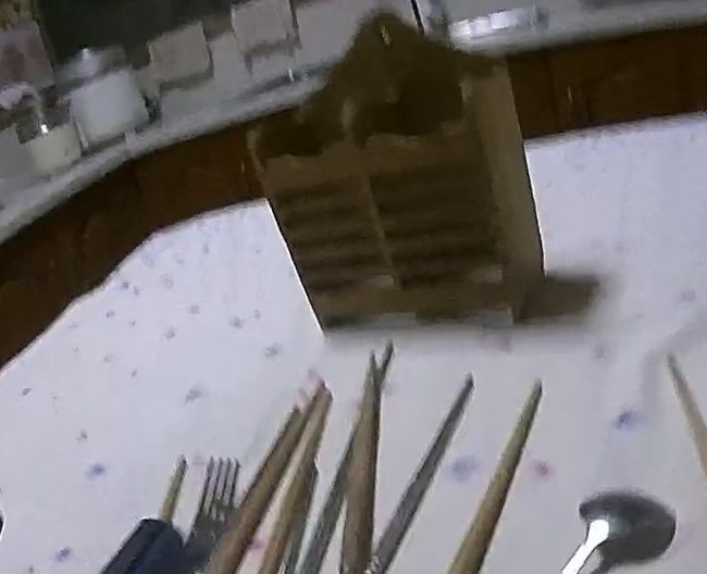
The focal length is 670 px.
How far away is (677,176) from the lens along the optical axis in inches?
19.10

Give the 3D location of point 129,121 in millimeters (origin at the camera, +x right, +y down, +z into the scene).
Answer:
(-689, -506, 1927)

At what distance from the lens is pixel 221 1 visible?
6.992 feet

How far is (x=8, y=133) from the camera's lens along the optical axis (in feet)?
6.15

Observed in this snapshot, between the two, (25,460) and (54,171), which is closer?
(25,460)

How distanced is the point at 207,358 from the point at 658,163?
398 mm

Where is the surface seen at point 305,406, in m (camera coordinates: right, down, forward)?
(-0.027, 0.064, 0.361)

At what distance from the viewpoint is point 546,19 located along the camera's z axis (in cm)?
147.5

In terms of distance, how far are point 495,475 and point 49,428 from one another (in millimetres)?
331

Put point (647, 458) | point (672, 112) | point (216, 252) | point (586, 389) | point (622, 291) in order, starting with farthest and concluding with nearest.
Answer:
point (672, 112), point (216, 252), point (622, 291), point (586, 389), point (647, 458)

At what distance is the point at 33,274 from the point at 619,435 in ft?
4.39

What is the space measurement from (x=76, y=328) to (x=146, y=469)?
0.992ft

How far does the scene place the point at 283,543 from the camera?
267mm

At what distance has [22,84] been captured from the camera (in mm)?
2136

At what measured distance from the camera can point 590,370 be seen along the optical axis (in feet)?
1.00

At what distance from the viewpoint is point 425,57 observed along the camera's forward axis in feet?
1.26

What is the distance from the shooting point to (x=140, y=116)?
1.97 meters

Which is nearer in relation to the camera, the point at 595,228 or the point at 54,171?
the point at 595,228

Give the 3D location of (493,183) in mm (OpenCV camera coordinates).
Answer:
(71, -54, 340)

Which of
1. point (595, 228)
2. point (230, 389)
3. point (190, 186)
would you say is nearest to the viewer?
point (230, 389)

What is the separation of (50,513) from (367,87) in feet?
1.04

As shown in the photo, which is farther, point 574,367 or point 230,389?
point 230,389

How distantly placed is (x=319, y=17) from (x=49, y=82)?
111.3 cm
